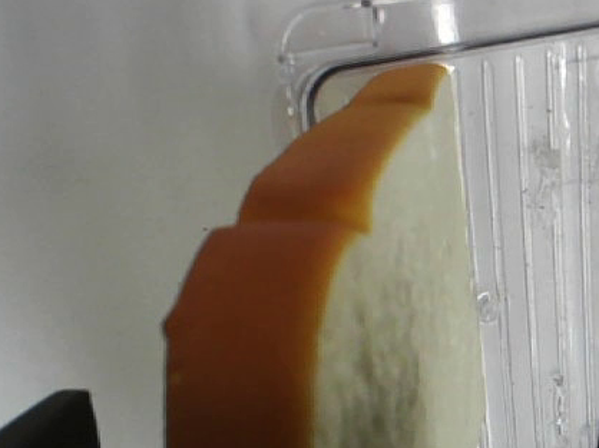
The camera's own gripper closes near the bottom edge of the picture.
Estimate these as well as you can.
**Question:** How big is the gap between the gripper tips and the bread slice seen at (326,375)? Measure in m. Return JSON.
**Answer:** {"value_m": 0.040}

